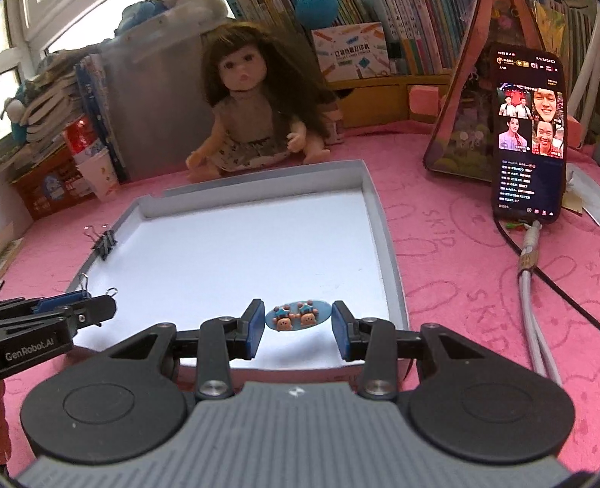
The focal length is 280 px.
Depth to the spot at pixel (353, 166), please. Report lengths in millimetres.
Roughly 295 millimetres.
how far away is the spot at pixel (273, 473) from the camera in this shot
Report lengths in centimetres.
About 3.4 centimetres.
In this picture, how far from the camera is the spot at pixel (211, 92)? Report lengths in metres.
The depth is 0.372 metres.
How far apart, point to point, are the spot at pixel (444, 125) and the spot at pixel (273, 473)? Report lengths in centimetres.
32.5 centimetres
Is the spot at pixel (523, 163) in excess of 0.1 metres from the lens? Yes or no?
yes
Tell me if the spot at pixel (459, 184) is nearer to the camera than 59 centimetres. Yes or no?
yes
